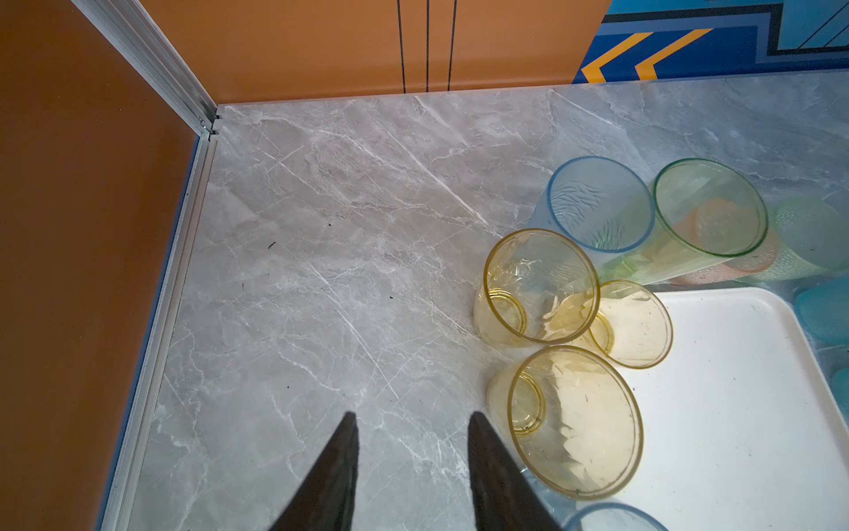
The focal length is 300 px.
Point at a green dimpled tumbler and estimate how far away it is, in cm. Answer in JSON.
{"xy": [709, 229], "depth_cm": 26.2}
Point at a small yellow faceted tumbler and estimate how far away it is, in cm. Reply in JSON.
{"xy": [561, 404], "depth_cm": 28.7}
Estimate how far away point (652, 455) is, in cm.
29.7
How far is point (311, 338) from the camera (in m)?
0.351
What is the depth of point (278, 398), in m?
0.330
